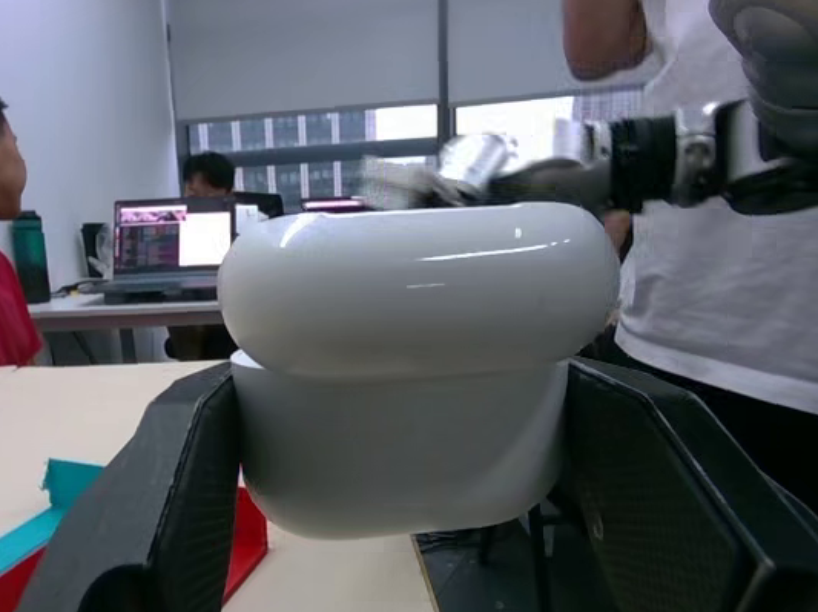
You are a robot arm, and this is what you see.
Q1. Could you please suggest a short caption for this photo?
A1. Gripper holding a glossy white object

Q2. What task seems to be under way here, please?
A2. Gripping and holding up an object

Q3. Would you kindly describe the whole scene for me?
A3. A dark gripper holds a glossy white, rounded object close to the camera, above a light-coloured tabletop with red and teal items on it. Behind it is an office-like room with an open laptop on a desk, a person seated behind it, and large windows with blinds partly lowered. Someone in a white top stands on the right near a blurred piece of mechanical equipment, and part of a person in red is visible on the left.

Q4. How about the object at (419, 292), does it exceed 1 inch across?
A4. yes

